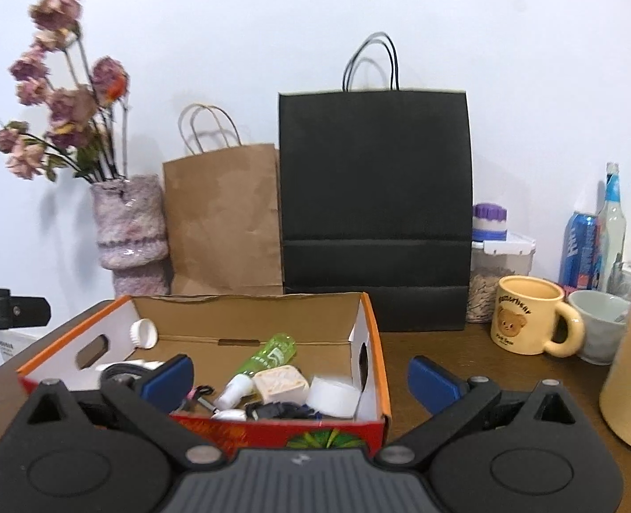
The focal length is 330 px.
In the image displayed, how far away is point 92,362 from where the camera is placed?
12.07 inches

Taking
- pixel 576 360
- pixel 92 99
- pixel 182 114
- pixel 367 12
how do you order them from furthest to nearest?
pixel 182 114 > pixel 367 12 > pixel 92 99 > pixel 576 360

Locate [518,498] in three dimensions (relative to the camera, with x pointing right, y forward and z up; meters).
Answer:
(0.035, 0.036, -0.039)

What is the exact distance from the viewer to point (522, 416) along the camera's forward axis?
0.198 ft

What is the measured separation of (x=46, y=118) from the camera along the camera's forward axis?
1.814ft

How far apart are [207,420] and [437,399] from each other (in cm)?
14.7

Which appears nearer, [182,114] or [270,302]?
[270,302]

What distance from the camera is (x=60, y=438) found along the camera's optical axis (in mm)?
45

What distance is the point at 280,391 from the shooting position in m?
0.267

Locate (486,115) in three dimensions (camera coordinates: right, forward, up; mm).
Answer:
(288, 465, 241)

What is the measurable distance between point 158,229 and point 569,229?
28.75 inches

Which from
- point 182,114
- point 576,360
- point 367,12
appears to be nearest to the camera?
point 576,360

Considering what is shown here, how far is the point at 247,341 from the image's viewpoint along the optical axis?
418mm

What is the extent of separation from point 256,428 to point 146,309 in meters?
0.317

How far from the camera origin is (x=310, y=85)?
19.31 inches

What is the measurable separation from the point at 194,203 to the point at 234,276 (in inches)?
5.37

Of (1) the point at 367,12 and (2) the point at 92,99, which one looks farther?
(1) the point at 367,12

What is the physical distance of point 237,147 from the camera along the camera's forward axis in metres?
0.477

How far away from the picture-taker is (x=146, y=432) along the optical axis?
56 mm

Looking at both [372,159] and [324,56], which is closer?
[372,159]

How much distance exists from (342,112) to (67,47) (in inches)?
15.05

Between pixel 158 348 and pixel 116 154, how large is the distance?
0.409 metres

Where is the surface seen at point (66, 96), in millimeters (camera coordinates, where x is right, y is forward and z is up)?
(-344, 325, 234)
